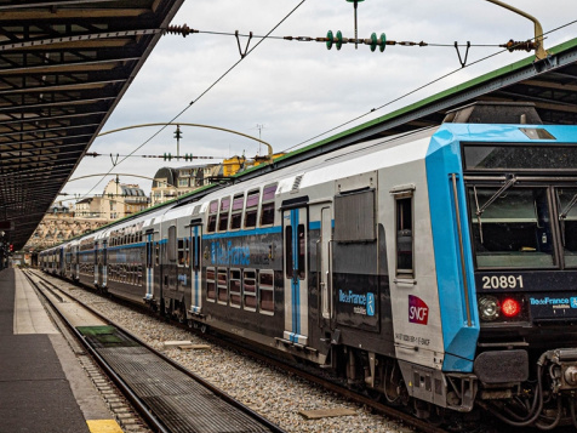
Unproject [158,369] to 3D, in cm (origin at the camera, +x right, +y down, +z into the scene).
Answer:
(-222, 261, 1466)

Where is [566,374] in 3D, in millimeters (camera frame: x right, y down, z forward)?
(2564, 1453, 7817)

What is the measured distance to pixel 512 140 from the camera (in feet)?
28.2

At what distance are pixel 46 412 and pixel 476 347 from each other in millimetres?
5325

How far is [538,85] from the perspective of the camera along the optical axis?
16097mm

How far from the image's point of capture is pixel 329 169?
11.3 meters

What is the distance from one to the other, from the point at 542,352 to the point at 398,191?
86.6 inches

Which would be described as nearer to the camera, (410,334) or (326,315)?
(410,334)

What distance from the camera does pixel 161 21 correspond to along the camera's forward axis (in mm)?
12246

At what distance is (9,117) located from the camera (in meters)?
21.7

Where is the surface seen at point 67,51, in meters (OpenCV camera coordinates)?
(-3.84, -2.87, 14.92)

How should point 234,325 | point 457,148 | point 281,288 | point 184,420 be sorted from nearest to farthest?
point 457,148
point 184,420
point 281,288
point 234,325

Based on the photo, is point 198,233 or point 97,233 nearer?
point 198,233

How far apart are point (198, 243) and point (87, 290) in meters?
35.1

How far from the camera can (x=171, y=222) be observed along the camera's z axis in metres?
22.1

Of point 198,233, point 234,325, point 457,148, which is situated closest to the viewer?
point 457,148

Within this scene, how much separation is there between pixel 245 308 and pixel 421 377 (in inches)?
262

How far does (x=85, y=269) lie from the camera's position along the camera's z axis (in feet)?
158

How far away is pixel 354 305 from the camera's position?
10.2 metres

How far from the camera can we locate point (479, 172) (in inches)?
328

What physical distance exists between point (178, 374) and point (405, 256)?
634cm

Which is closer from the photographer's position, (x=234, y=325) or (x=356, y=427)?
(x=356, y=427)

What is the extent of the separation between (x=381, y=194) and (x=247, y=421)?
3.04 metres
